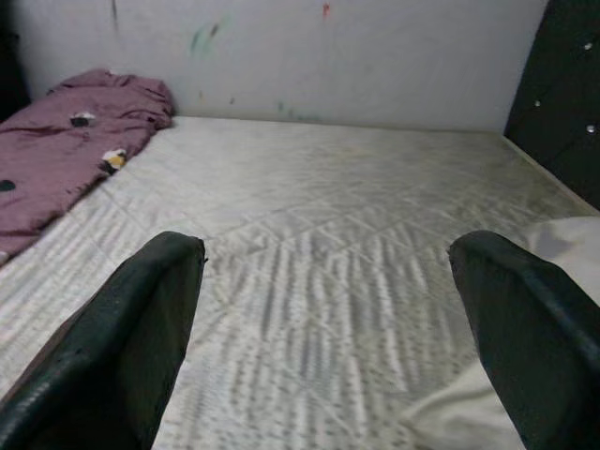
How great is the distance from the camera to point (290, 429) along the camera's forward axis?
0.457 m

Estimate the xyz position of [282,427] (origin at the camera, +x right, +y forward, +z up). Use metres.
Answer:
(-0.020, 0.460, -0.246)

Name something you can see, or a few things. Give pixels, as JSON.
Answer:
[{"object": "pillow", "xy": [488, 394]}]

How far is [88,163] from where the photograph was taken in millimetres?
1005

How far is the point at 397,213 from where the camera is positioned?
2.953ft

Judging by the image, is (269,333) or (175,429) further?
(269,333)

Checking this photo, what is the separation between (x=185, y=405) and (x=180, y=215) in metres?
0.464

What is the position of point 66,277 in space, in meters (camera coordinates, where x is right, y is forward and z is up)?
(-0.409, 0.674, -0.096)

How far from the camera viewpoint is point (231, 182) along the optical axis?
0.994 meters

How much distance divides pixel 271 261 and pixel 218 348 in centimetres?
21.6

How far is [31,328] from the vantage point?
22.70 inches

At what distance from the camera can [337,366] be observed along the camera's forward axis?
536 millimetres

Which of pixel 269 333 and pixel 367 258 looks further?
pixel 367 258

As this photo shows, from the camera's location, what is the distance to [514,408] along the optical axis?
0.079 m

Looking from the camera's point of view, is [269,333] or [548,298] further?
[269,333]

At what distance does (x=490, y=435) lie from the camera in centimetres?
37.5

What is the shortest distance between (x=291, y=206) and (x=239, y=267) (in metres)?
0.245

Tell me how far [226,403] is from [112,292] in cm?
47.1
